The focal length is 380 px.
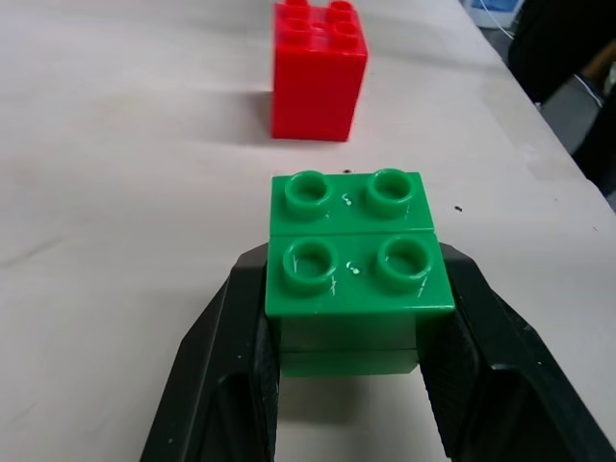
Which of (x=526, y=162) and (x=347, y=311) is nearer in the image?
(x=347, y=311)

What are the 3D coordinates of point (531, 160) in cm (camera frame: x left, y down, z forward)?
(-9.9, -3.2, 16.6)

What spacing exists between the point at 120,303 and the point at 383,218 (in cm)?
7.2

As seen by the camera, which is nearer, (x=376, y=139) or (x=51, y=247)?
(x=51, y=247)

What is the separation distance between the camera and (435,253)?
74 mm

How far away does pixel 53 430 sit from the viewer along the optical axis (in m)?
0.083

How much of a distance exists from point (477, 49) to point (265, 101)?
144 mm

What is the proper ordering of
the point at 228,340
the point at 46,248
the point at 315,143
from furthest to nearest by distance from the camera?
the point at 315,143, the point at 46,248, the point at 228,340

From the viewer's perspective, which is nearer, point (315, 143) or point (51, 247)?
point (51, 247)

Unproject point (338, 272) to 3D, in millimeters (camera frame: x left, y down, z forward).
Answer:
(-6, 7, 71)

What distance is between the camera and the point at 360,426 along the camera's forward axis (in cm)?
8.4

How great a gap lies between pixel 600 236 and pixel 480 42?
5.78 inches

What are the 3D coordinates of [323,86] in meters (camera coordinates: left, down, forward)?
(-0.006, -0.053, 0.135)

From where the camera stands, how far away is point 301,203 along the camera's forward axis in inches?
3.06

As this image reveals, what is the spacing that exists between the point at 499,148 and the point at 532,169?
0.055ft

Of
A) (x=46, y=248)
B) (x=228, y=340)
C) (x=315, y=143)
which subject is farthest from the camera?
(x=315, y=143)

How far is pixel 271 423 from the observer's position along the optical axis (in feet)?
0.237

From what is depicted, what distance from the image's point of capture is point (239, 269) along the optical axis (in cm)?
8.1

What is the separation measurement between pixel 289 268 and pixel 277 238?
10 millimetres

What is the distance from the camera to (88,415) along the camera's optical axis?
85mm

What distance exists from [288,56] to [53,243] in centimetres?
9.4

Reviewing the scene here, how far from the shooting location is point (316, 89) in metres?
0.137

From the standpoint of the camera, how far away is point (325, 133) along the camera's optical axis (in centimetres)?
15.1
